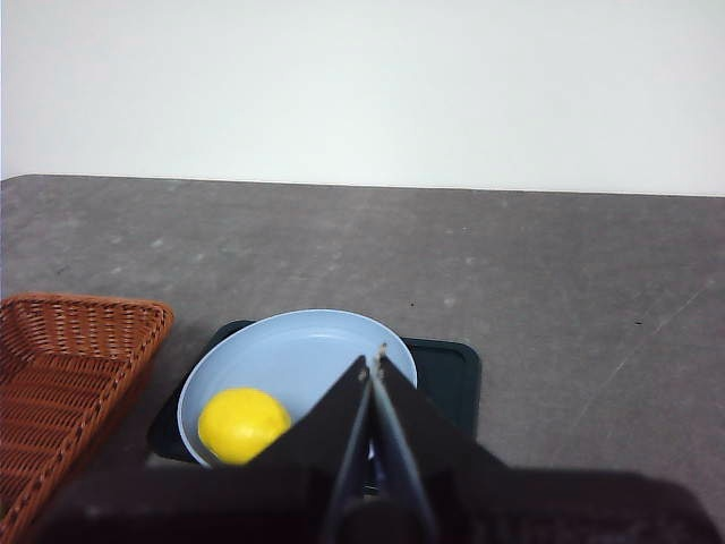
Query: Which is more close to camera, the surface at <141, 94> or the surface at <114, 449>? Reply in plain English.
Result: Going with the surface at <114, 449>.
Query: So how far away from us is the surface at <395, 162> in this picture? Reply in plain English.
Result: It's roughly 78.7 cm from the lens.
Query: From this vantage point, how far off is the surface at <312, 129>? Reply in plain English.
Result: About 78.7 cm from the camera.
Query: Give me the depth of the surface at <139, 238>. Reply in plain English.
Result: The camera is 71.4 cm from the surface at <139, 238>.
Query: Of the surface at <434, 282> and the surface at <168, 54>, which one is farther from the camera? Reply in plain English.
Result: The more distant is the surface at <168, 54>.
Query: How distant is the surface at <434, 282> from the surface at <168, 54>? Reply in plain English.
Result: About 54.1 cm, straight-line.
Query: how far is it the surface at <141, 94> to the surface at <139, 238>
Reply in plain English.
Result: Looks like 26.1 cm.
